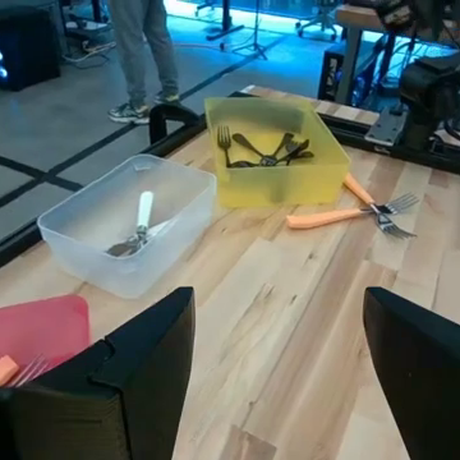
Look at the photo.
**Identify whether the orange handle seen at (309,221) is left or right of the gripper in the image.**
Right!

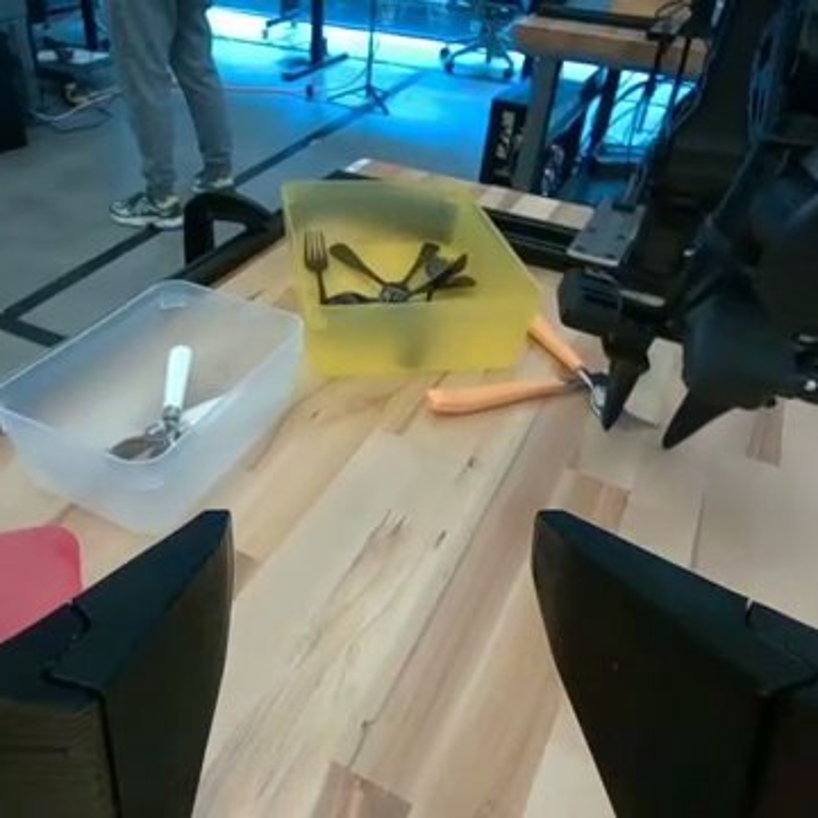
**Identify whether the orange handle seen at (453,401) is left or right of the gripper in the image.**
Right!

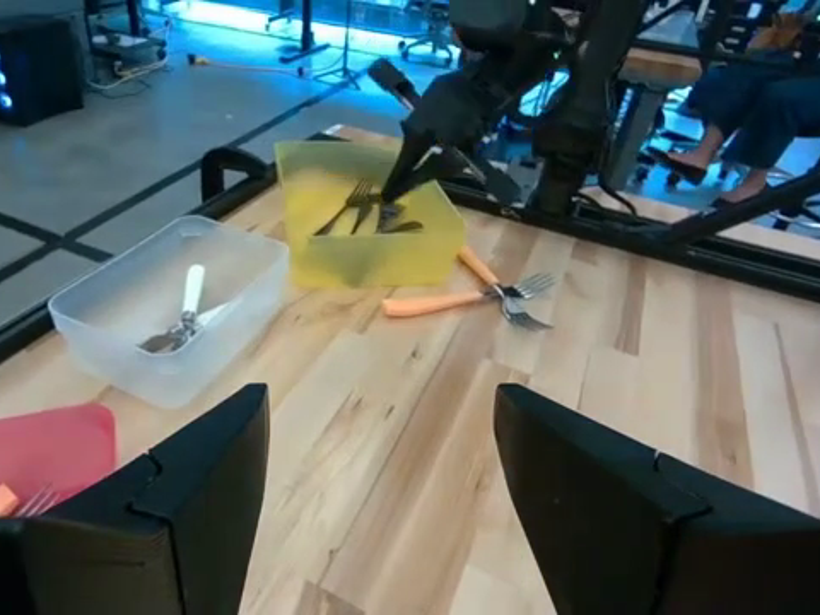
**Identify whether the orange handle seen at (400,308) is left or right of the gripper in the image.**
Right!

